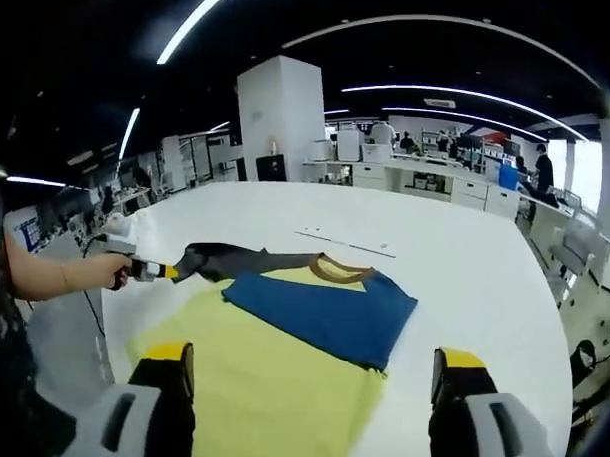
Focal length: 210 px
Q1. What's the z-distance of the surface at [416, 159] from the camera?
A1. It's about 3877 mm away.

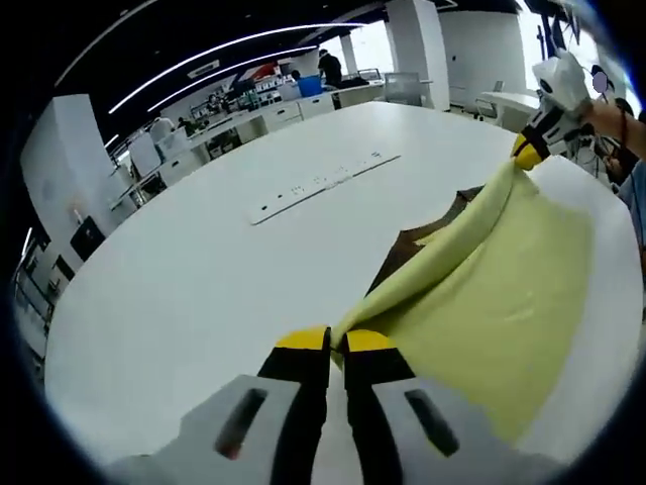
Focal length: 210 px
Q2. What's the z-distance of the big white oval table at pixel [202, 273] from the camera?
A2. It's about 248 mm away.

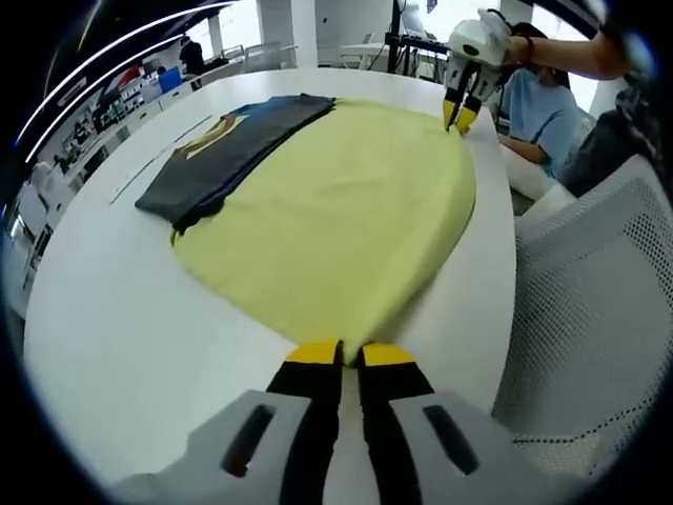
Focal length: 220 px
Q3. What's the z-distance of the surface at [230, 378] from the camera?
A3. It's about 112 mm away.

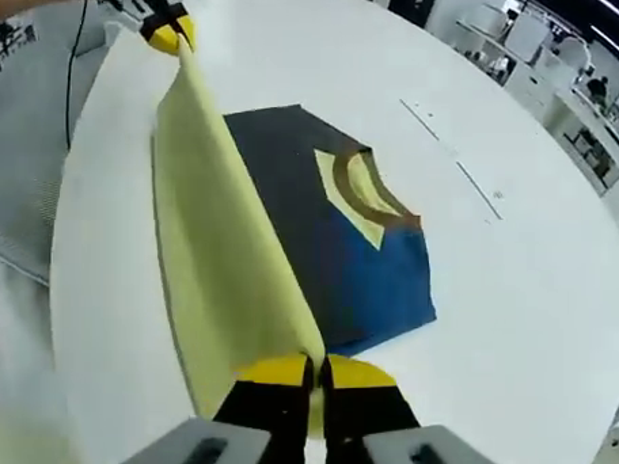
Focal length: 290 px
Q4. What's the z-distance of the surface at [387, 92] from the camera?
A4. It's about 482 mm away.

